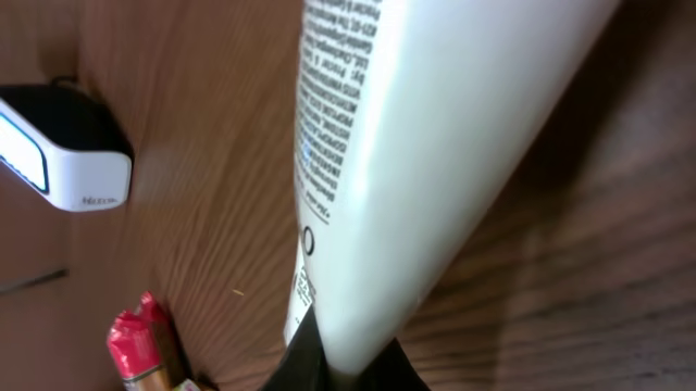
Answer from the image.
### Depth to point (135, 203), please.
The camera is 36.3 centimeters from point (135, 203).

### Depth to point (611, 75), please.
The camera is 9.1 centimeters from point (611, 75).

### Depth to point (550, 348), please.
The camera is 11.8 centimeters from point (550, 348).

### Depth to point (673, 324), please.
The camera is 9.4 centimeters from point (673, 324).

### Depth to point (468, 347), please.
The camera is 13.9 centimeters from point (468, 347).

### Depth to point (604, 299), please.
The camera is 10.4 centimeters from point (604, 299).

